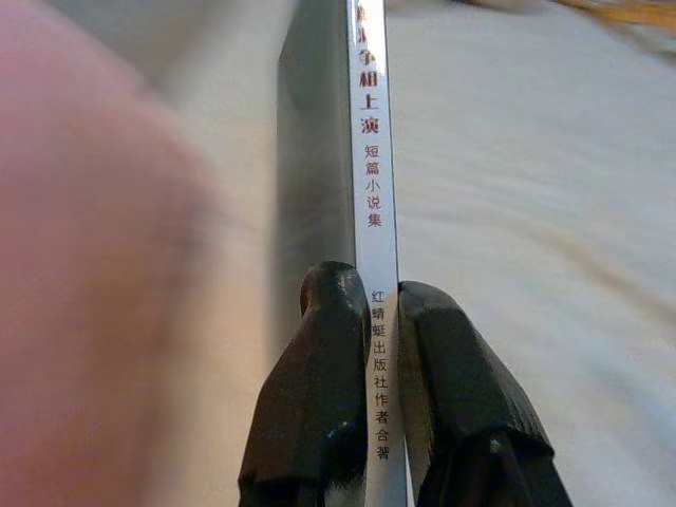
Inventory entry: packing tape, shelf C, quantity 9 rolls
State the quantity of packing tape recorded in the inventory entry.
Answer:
The entry records 9 rolls of packing tape.
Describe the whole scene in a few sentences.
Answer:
Two black gripper fingertips hold a thin book by its pale spine, which has Chinese characters printed down it. A blurry pink shape fills the left side, and a pale, whitish surface lies behind. Something yellow-orange is partly visible at the top right.
Is the distance from the camera to the spot at (616,436) smaller than the distance from the camera to the spot at (320,306)?
Answer:
Nope.
What distance separates the spot at (400,411) from the camera?
Answer:
The photo places the spot at (400,411) at a depth of 4 inches.
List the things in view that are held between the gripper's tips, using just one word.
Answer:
Book
Which is nearer to us in this shot, the spot at (378,112) or the spot at (611,439)?
Answer:
Of the spot at (378,112) and the spot at (611,439), nearest the camera position is the spot at (378,112).
Camera-to-thin book seen at (364,158) range?
Answer:
From the lens, the thin book seen at (364,158) is about 4 inches away.
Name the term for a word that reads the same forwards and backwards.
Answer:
A palindrome
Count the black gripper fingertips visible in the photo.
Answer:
There are two black gripper fingertips.
